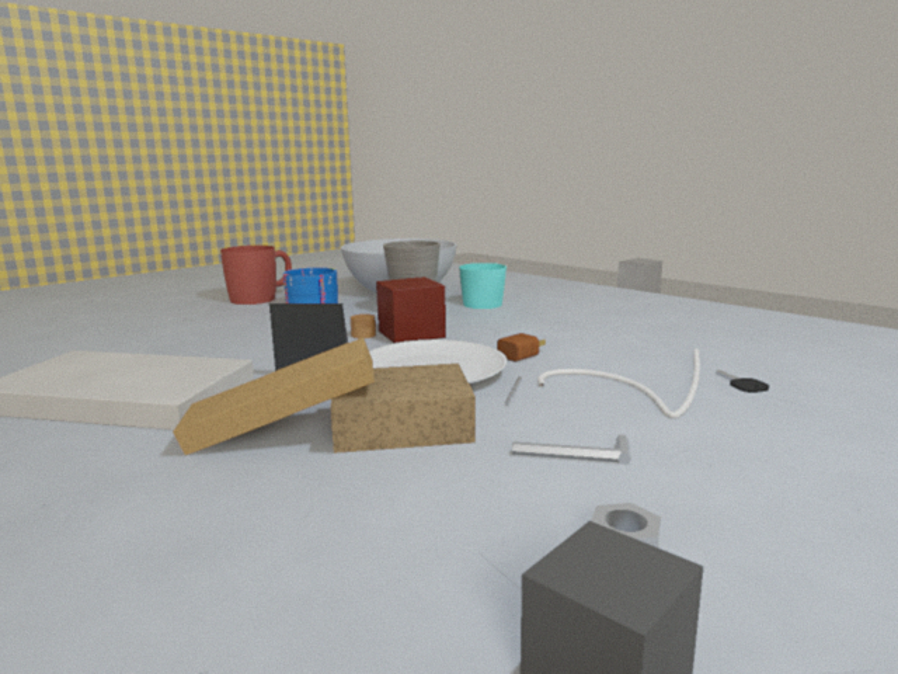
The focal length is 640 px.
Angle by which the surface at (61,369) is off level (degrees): 0
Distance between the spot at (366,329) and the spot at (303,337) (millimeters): 138
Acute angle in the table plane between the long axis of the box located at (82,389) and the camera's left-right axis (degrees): 12
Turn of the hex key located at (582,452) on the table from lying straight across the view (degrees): 12
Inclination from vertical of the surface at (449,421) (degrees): 0
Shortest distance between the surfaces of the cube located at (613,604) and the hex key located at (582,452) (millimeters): 150
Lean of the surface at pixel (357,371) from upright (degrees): 0
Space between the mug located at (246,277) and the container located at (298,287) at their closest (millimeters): 30
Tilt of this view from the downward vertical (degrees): 75
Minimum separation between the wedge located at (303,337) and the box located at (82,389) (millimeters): 21
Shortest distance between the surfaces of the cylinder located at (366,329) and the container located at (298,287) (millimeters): 135
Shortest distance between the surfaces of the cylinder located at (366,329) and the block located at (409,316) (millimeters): 5
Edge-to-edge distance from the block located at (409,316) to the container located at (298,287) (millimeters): 146
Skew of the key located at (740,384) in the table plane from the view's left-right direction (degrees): 73
